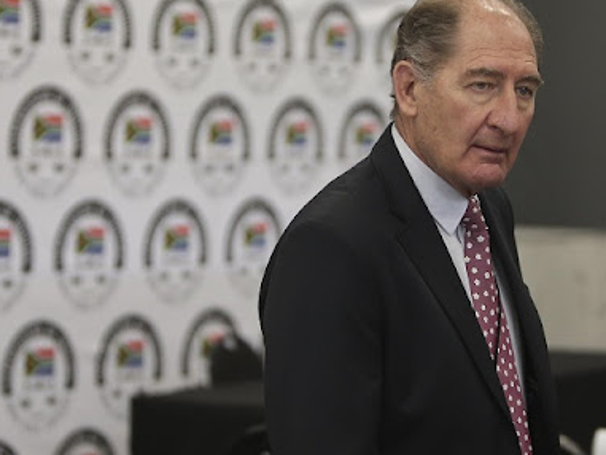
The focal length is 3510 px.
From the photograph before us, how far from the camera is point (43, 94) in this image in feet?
43.6

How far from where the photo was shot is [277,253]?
4.45m

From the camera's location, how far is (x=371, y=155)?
15.6 ft

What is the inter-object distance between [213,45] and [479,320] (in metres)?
10.0

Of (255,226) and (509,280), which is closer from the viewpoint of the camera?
(509,280)

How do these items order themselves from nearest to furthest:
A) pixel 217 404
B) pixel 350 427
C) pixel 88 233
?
pixel 350 427, pixel 217 404, pixel 88 233

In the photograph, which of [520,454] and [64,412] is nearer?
[520,454]

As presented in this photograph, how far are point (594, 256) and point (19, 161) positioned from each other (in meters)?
6.90

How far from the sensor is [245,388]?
40.9 ft

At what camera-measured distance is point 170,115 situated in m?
14.4

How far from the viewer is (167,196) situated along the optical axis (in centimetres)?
1440

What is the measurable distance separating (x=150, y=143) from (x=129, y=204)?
11.7 inches

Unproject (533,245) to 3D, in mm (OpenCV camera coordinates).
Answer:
(1236, 98, 18798)

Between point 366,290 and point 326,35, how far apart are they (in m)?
11.4

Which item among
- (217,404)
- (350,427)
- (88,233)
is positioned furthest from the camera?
(88,233)

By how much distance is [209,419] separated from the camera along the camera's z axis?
11642 millimetres

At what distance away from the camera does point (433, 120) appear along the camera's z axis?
4.57m

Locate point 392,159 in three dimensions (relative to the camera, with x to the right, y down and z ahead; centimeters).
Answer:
(12, -9, 464)

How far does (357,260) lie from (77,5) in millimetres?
9208

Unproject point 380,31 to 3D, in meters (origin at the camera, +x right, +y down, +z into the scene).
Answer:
(0.36, -0.91, 16.19)

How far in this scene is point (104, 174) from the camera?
13.9m

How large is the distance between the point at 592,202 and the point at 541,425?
17829mm
